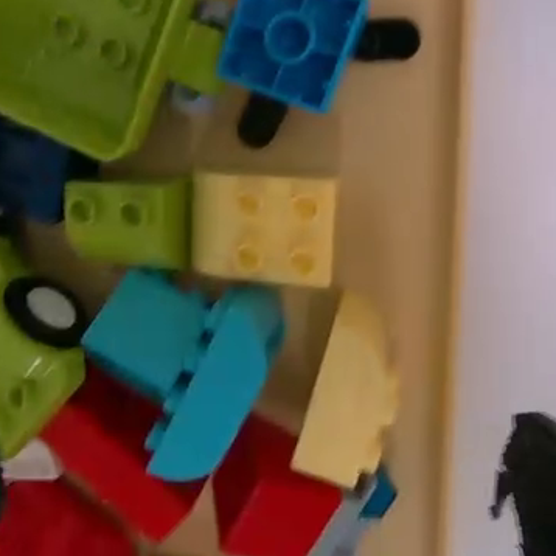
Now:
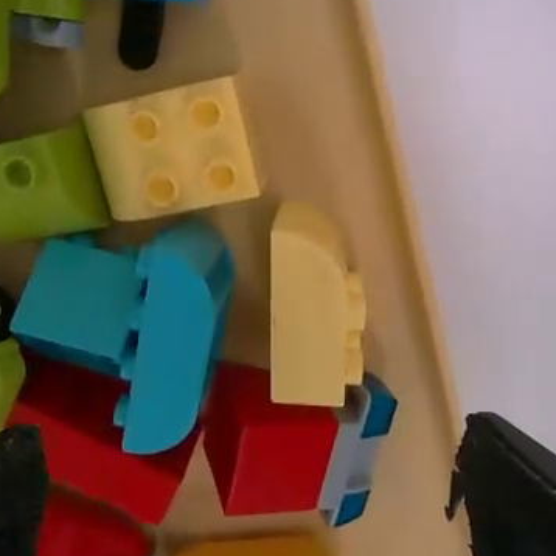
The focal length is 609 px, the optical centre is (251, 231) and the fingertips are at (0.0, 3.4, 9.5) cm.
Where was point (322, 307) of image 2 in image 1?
[360, 401]
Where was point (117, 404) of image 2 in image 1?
[152, 430]
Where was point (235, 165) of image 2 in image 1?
[317, 257]
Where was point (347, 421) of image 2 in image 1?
[350, 499]
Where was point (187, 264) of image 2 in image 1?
[252, 328]
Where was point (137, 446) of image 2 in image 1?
[161, 471]
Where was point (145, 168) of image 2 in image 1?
[238, 237]
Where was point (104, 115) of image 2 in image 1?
[214, 182]
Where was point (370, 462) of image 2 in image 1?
[358, 540]
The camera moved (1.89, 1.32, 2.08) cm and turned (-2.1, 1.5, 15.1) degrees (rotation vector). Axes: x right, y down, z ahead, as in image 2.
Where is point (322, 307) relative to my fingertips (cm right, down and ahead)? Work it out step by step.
Same point in image 1: (360, 401)
Lens distortion: small
Corrected for the turn = (360, 401) rotated by (2.1, -1.5, -15.1) degrees = (380, 345)
Parallax in x = 380 - 322 = 58 px
Pixels from centre = 380 - 251 = 129 px
Depth = (focal length * move right - pixels from centre * move ahead) / parallax = (609 * 1.89 - 129 * 2.08) / 58 = (1151.01 - 268.32) / 58 = 882.69 / 58 = 15.2 cm
Right of the camera = (x - centre x) * depth / focal length = (322 - 251) * 15.2 / 609 = 1.8 cm
Down from the camera = (y - centre y) * depth / focal length = (307 - 231) * 15.2 / 609 = 1.9 cm
Offset = (right, down, depth) - fingertips = (1.8, 1.9, 15.2) - (0.0, 3.4, 9.5) = (1.8, -1.5, 5.7) cm
Between the fingers? no
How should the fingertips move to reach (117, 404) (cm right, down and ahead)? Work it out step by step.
Same point in image 1: (152, 430)
Lens distortion: small
Corrected for the turn = (152, 430) rotated by (2.1, -1.5, -15.1) degrees = (189, 427)
Parallax in x = 189 - 117 = 72 px
Pixels from centre = 189 - 251 = -62 px
Depth = (focal length * move right - pixels from centre * move ahead) / parallax = (609 * 1.89 - (-62) * 2.08) / 72 = (1151.01 - (-128.96)) / 72 = 1279.97 / 72 = 17.8 cm
Right of the camera = (x - centre x) * depth / focal length = (117 - 251) * 17.8 / 609 = -3.9 cm
Down from the camera = (y - centre y) * depth / focal length = (404 - 231) * 17.8 / 609 = 5.1 cm
Offset = (right, down, depth) - fingertips = (-3.9, 5.1, 17.8) - (0.0, 3.4, 9.5) = (-3.9, 1.7, 8.3) cm
Between the fingers? no
